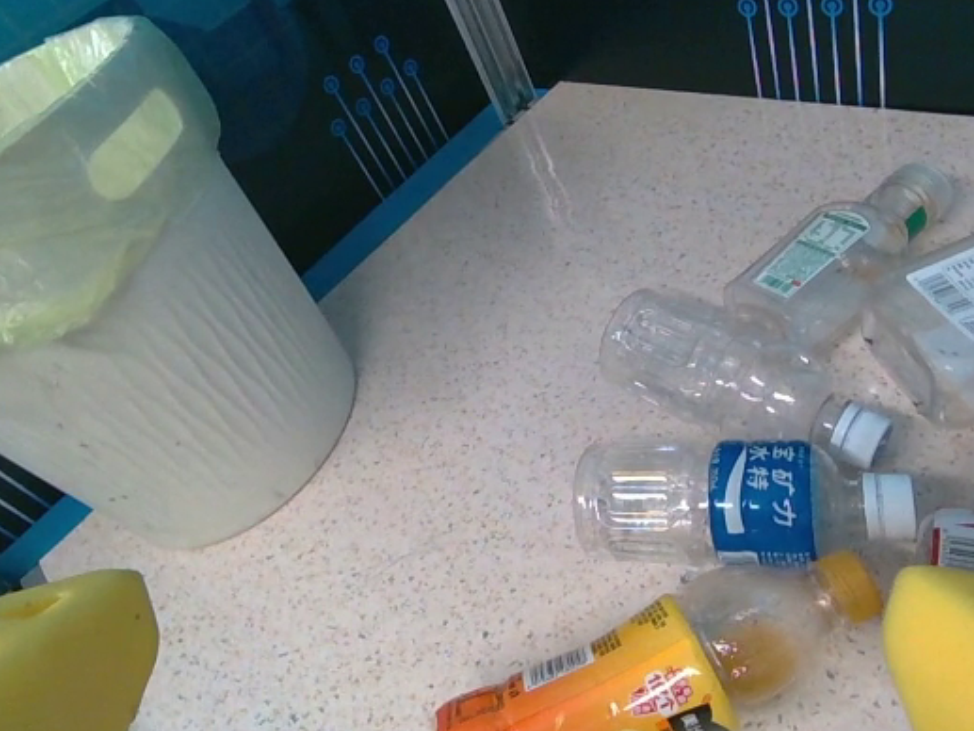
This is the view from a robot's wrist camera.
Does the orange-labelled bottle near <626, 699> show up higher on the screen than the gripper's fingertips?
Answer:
No.
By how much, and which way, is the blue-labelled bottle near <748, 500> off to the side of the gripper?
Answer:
Seen from the wrist camera, the blue-labelled bottle near <748, 500> is offset from the fingertips by 0.110 m to the right.
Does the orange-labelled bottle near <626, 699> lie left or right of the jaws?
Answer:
The orange-labelled bottle near <626, 699> is positioned to the gripper's right.
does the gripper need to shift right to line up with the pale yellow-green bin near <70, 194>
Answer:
no
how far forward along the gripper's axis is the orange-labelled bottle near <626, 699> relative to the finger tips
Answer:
Moving straight along its axis, the tool tip reaches the level of the orange-labelled bottle near <626, 699> after 0.137 m.
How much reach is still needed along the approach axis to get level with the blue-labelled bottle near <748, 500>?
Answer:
Looking down the gripper's axis, the fingertips are behind the blue-labelled bottle near <748, 500> by 0.204 m.
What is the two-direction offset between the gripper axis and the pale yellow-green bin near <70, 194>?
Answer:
To line the gripper up with the pale yellow-green bin near <70, 194> in its own frame, it should move 0.222 m to the left and 0.028 m down.
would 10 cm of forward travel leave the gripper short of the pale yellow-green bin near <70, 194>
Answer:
yes
